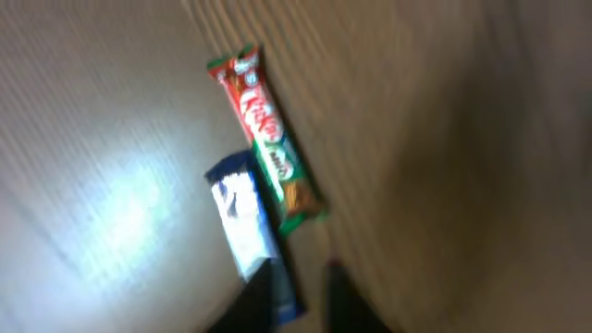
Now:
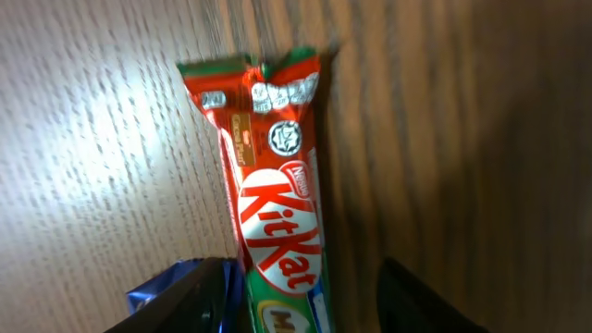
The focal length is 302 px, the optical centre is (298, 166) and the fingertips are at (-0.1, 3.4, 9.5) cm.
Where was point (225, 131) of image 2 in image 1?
[228, 84]
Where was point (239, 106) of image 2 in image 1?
[231, 73]
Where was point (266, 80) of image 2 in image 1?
[238, 60]
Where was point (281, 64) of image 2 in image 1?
[242, 53]
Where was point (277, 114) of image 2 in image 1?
[246, 71]
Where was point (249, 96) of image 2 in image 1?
[233, 69]
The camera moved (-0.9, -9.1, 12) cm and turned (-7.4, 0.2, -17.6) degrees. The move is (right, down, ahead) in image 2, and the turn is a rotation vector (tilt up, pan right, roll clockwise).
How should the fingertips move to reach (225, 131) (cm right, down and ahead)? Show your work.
In image 1: (228, 84)
Lens distortion: small
Without the rotation = (228, 84) rotated by (7.4, -0.2, 17.6) degrees = (259, 22)
Parallax in y = 22 - 131 = -109 px
Pixels from centre = 22 - 166 = -144 px
Depth = (focal length * move down - pixels from centre * move ahead) / parallax = (302 * (-9.1) - (-144) * 12) / (-109) = (-2748.2 - (-1728)) / (-109) = -1020.2 / (-109) = 9.4 cm
Right of the camera = (x - centre x) * depth / focal length = (225 - 298) * 9.4 / 302 = -2.3 cm
Down from the camera = (y - centre y) * depth / focal length = (131 - 166) * 9.4 / 302 = -1.1 cm
Offset = (right, down, depth) - fingertips = (-2.3, -1.1, 9.4) - (-0.1, 3.4, 9.5) = (-2.2, -4.5, -0.1) cm
Between the fingers? no
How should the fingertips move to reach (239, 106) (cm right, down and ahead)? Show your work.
In image 1: (231, 73)
Lens distortion: small
Without the rotation = (231, 73) rotated by (7.4, -0.2, 17.6) degrees = (265, 11)
Parallax in y = 11 - 106 = -95 px
Pixels from centre = 11 - 166 = -155 px
Depth = (focal length * move down - pixels from centre * move ahead) / parallax = (302 * (-9.1) - (-155) * 12) / (-95) = (-2748.2 - (-1860)) / (-95) = -888.2 / (-95) = 9.3 cm
Right of the camera = (x - centre x) * depth / focal length = (239 - 298) * 9.3 / 302 = -1.8 cm
Down from the camera = (y - centre y) * depth / focal length = (106 - 166) * 9.3 / 302 = -1.8 cm
Offset = (right, down, depth) - fingertips = (-1.8, -1.8, 9.3) - (-0.1, 3.4, 9.5) = (-1.7, -5.2, -0.2) cm
Between the fingers? no
